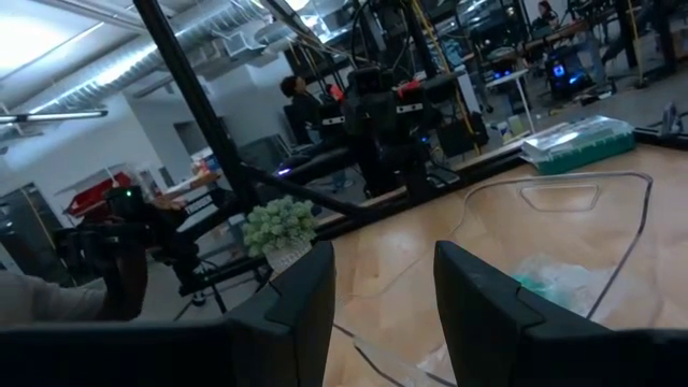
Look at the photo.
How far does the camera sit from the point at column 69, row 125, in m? 4.76 m
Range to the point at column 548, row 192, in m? 0.56 m
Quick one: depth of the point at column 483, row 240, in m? 0.51 m
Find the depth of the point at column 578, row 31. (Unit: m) 4.08 m
